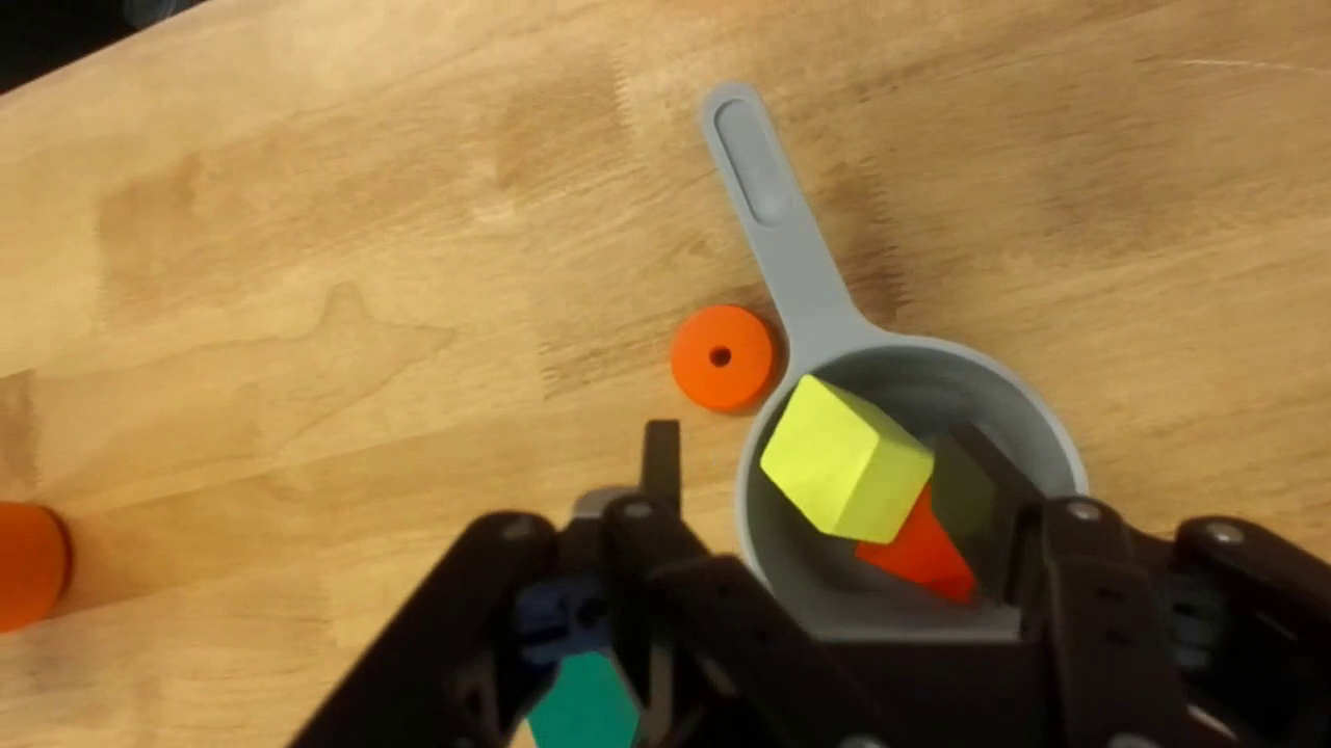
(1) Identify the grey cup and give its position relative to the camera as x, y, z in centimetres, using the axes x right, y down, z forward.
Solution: [7.5, 0.1, 21.6]
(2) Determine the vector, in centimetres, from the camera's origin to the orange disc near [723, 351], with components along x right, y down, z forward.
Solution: [1.9, -0.9, 26.5]
